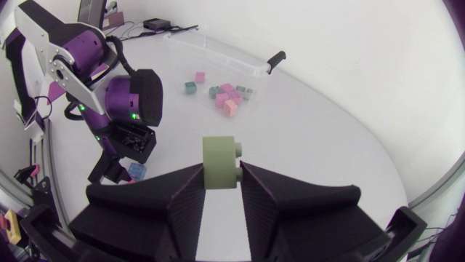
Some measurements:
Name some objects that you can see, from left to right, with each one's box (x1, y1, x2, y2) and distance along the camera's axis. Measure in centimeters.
- blue toy block: [128, 163, 147, 181], 28.4 cm
- clear plastic bin: [163, 30, 282, 120], 35.1 cm
- teal cube: [185, 82, 197, 95], 44.1 cm
- pink cube: [195, 72, 205, 83], 38.6 cm
- teal cube: [209, 86, 223, 99], 39.4 cm
- pink cube: [215, 93, 230, 108], 40.1 cm
- pink cube: [220, 84, 235, 93], 36.3 cm
- pink cube: [224, 100, 238, 116], 41.1 cm
- pink cube: [227, 91, 243, 105], 36.7 cm

